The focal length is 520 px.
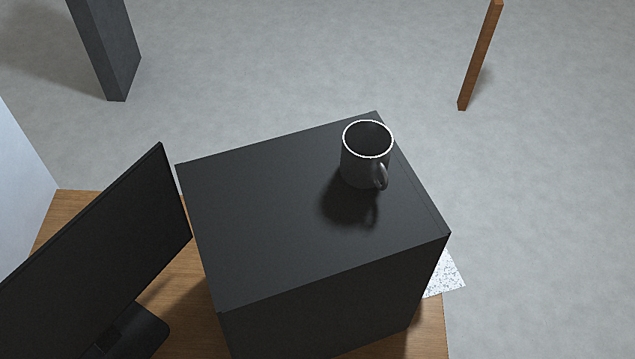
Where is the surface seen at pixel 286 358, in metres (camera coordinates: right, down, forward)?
(-0.067, 0.389, 1.128)

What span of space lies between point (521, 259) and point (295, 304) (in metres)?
1.591

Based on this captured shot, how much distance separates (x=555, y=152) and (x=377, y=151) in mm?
1886

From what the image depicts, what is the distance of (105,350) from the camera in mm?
1232

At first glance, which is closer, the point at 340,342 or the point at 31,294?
the point at 31,294

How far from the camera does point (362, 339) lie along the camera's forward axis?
4.040 feet

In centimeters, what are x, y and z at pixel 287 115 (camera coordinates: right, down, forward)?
(-15.6, -33.0, 267.9)

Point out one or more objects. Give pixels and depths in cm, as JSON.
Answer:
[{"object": "mug", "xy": [366, 144], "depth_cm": 101.4}]

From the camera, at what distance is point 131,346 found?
4.108ft

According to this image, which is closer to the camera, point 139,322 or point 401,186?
point 401,186

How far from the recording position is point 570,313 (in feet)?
6.811

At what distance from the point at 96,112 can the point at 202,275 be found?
5.362ft

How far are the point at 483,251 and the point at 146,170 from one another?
1634 mm

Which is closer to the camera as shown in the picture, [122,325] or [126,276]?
[126,276]

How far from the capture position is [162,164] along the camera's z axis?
41.84 inches

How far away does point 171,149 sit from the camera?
2.524m

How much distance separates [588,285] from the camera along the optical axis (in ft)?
7.054

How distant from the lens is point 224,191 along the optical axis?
3.187 feet
